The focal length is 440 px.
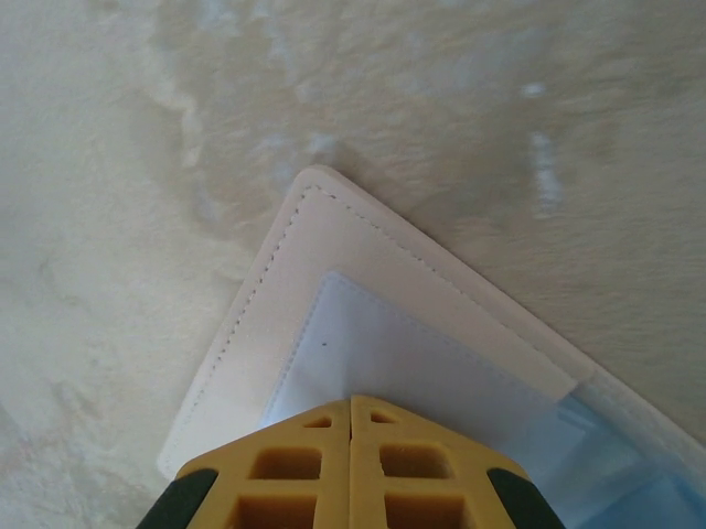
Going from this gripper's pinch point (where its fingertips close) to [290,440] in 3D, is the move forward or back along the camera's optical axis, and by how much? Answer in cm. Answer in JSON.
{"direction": "back", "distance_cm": 2.1}

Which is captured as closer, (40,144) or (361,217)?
(361,217)

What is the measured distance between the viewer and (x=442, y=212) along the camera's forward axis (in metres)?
0.072

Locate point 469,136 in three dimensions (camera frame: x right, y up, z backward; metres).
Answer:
(0.018, 0.019, -0.066)

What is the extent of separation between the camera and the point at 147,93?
0.094 metres

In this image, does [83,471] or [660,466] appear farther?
[83,471]

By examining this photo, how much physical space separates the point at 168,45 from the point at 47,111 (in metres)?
0.050

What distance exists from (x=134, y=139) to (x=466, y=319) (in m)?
0.085

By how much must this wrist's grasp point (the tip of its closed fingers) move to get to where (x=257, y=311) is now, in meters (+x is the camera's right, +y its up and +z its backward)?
(-0.022, 0.023, -0.005)

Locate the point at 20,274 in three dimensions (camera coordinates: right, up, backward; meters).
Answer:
(-0.118, -0.005, -0.153)

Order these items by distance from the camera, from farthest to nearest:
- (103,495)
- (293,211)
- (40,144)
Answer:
(103,495), (40,144), (293,211)

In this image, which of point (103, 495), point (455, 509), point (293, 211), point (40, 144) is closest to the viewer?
point (455, 509)

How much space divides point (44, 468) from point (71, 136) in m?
0.189

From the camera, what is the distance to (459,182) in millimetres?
69

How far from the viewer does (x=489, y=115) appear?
2.51 inches

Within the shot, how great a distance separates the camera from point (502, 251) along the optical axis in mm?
70

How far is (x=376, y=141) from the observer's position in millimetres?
73

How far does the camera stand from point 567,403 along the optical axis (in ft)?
0.240

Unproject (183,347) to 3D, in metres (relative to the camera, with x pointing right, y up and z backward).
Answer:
(-0.047, -0.024, -0.121)

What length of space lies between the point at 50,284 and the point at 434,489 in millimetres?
144

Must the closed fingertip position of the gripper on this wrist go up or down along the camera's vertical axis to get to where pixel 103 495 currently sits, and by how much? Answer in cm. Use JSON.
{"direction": "down", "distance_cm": 7.0}

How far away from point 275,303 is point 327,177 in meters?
0.032

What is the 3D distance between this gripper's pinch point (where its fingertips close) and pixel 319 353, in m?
0.016

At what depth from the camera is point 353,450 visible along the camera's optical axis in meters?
0.069

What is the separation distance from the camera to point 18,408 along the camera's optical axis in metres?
0.202

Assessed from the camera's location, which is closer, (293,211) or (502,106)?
(502,106)

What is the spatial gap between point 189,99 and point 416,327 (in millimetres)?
65
